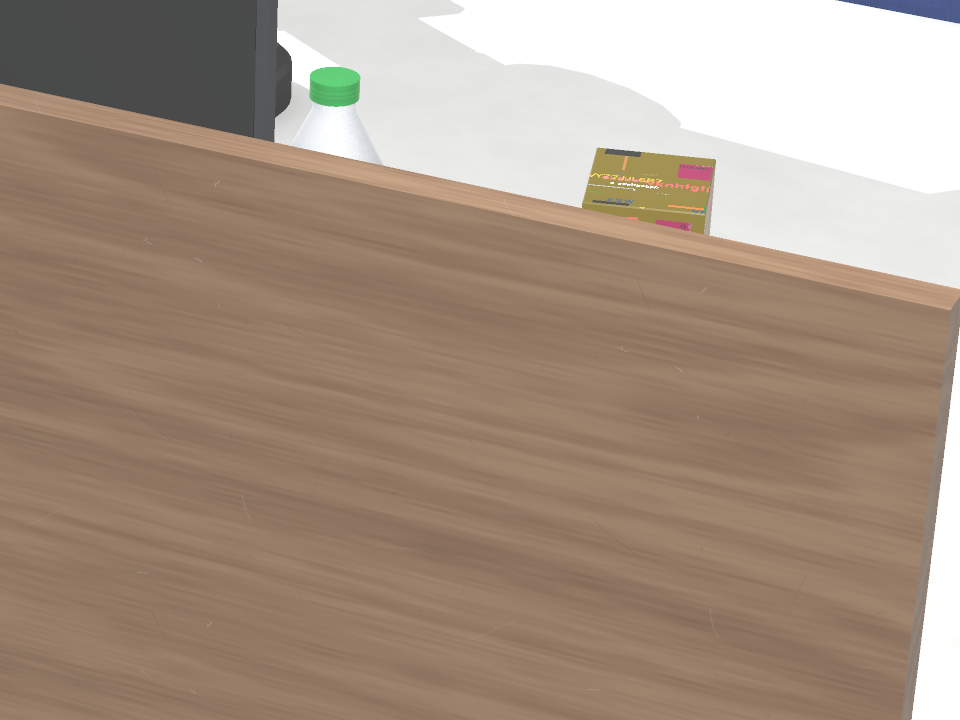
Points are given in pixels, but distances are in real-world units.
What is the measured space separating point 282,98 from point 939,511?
0.68 m

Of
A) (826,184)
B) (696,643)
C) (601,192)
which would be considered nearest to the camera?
(696,643)

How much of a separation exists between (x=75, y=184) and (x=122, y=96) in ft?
2.03

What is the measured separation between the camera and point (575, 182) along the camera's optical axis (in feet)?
8.21

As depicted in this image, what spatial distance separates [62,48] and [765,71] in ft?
2.36

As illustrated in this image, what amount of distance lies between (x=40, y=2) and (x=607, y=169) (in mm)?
372

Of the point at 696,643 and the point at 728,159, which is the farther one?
the point at 728,159

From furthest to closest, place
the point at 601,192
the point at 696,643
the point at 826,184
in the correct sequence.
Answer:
the point at 826,184, the point at 601,192, the point at 696,643

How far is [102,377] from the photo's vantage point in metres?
1.56

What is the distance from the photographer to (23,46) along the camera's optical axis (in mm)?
2169

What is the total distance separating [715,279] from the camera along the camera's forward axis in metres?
1.43

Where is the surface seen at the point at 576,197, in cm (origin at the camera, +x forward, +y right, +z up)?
(248.2, 6.6, 11.2)

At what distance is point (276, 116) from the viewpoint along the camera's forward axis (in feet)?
8.44

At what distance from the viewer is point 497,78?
266.3 cm

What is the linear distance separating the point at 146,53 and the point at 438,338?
26.53 inches

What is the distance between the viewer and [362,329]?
59.10 inches

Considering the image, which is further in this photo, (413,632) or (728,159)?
(728,159)

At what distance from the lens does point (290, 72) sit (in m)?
2.58

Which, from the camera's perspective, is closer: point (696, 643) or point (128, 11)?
point (696, 643)

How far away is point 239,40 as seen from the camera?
207.1 centimetres

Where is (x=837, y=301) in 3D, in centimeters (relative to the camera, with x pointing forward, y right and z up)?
(141.0, 14.0, 2.3)

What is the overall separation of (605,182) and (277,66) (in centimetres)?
61.6

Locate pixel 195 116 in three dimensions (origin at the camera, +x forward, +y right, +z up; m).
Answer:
(2.112, -0.167, 0.143)
